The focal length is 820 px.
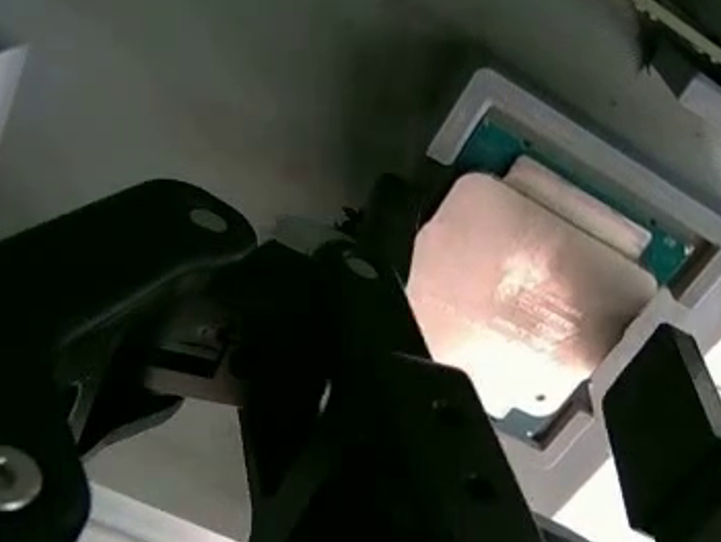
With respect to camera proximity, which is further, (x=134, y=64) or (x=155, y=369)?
(x=134, y=64)

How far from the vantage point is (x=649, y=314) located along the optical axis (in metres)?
0.149

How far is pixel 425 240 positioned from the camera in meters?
0.144

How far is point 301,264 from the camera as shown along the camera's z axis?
0.376 ft

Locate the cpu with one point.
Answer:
[526, 293]

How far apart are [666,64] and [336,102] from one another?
0.187ft

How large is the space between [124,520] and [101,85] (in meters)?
0.116

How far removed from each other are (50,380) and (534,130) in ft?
0.287

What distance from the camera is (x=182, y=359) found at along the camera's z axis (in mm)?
105

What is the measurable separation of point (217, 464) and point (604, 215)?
0.359 feet

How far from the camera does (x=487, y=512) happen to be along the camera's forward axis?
2.94 inches

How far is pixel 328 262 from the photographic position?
11.4 cm

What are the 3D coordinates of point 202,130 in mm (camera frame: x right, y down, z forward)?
(-28, -25, 156)

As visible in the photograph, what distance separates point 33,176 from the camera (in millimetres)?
165

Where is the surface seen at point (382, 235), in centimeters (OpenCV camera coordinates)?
(0.4, -0.5, 12.9)

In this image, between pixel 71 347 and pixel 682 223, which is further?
pixel 682 223

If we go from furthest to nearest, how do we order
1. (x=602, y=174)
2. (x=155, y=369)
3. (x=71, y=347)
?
1. (x=602, y=174)
2. (x=155, y=369)
3. (x=71, y=347)

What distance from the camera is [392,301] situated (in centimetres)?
10.8
